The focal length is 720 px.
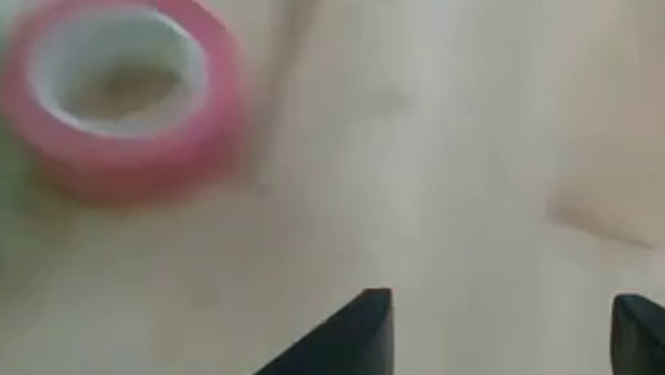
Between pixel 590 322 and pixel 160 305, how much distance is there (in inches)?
4.71

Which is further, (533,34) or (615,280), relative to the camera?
(533,34)

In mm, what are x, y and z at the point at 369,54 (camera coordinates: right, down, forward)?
(13, -45, 242)

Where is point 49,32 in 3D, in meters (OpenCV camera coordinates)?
(-0.075, -0.042, 0.206)

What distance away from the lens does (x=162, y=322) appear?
19.4 centimetres

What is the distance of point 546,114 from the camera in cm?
23.5

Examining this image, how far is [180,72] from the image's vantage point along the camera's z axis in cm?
22.8

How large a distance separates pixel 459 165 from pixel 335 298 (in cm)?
5.9

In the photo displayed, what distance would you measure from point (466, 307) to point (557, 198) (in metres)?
0.049

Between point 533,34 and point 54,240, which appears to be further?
point 533,34

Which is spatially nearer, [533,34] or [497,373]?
[497,373]

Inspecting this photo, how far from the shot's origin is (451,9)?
25.5cm

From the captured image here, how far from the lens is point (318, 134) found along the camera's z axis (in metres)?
0.225

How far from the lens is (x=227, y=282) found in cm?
20.0

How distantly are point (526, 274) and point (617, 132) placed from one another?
0.066 meters

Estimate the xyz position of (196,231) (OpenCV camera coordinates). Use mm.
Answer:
(-37, 12, 207)

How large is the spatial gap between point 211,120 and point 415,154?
0.210ft

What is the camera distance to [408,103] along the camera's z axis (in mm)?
233

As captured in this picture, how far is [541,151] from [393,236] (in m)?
0.059

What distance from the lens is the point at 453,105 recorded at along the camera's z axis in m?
0.234

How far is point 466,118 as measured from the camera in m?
0.232
